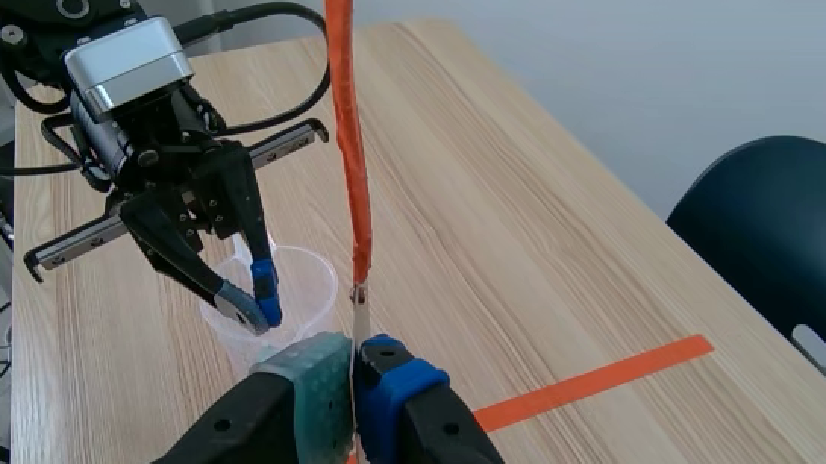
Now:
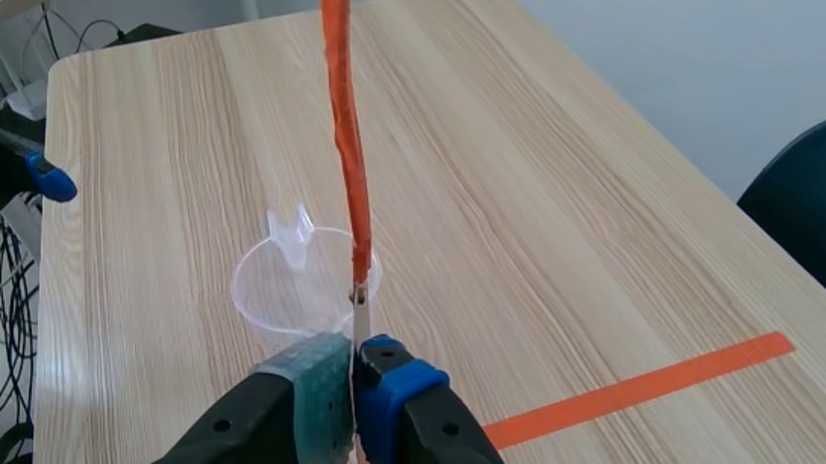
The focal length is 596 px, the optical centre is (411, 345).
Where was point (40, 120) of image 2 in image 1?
[3, 146]
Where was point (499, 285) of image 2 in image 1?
[449, 298]
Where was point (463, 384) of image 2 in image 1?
hidden
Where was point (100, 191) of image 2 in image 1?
[70, 215]
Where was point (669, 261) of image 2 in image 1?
[603, 273]
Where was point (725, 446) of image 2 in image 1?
[652, 437]
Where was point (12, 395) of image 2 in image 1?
out of view
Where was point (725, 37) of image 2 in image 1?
[656, 68]
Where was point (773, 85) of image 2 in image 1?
[701, 112]
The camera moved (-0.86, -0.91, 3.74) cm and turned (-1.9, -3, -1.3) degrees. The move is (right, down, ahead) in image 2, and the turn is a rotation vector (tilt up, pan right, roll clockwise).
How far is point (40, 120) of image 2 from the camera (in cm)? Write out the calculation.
Match in image 1: (3, 146)
Lens distortion: small
With the camera's turn undone = (3, 146) rotated by (1.9, 3, 1.3) degrees = (48, 122)
Shift in x = 48 − 40 = 8 px, too small to triangulate
Depth by eye ≈ 116.3 cm
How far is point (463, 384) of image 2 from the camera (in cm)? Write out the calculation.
Match in image 1: hidden, so can't triangulate
Depth by eye ≈ 42.2 cm
